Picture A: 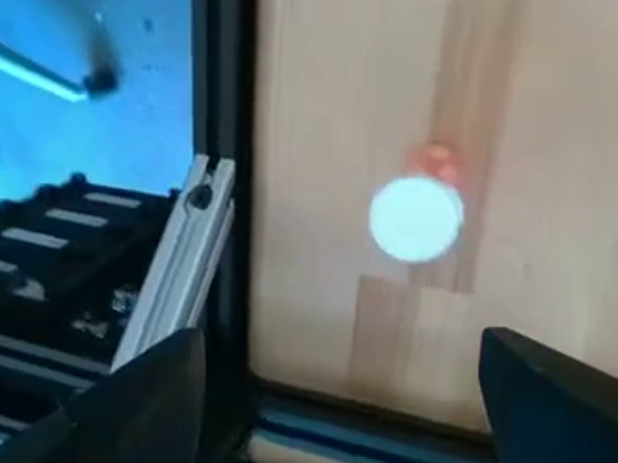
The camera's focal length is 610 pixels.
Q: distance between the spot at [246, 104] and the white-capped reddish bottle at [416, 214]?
10.2 cm.
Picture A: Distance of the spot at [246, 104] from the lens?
24.9 cm.
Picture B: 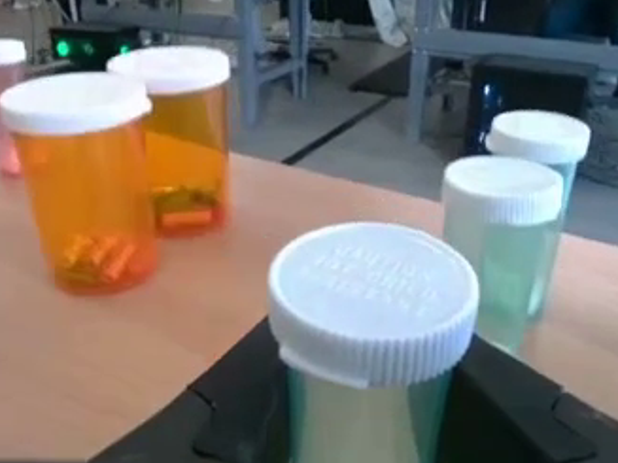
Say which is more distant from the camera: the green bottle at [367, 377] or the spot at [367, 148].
The spot at [367, 148].
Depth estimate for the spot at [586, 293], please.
21.4 cm.
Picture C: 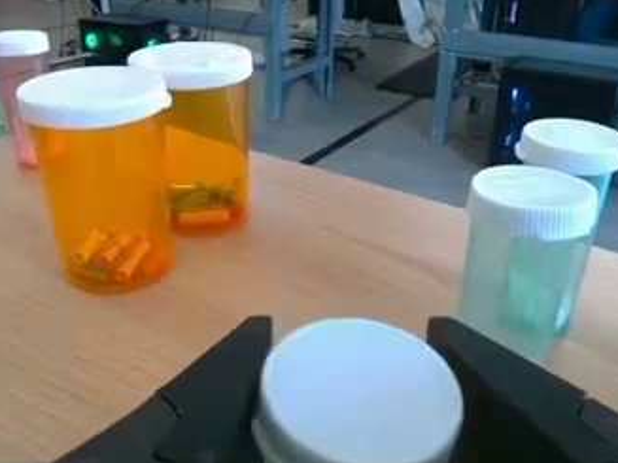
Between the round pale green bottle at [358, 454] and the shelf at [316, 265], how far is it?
14.2 cm.
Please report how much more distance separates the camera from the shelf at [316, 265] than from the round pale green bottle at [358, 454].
14.1 cm.
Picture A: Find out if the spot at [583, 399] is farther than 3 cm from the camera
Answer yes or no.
Yes.
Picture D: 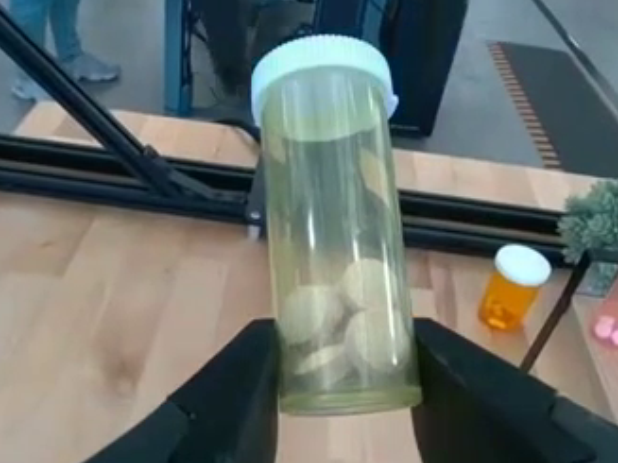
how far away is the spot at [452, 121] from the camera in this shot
266.4 cm.
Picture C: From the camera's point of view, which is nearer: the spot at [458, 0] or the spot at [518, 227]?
The spot at [518, 227].
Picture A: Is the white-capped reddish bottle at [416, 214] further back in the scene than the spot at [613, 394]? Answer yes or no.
Yes.
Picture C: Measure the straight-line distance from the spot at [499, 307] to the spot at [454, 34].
327.6 cm.
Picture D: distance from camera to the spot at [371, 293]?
9.8 cm.
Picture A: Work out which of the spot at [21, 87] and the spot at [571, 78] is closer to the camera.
The spot at [571, 78].
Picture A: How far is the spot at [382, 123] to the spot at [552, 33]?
6.5 cm.
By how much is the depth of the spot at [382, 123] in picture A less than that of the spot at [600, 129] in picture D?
259.3 cm.
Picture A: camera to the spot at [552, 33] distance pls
20.2 cm.
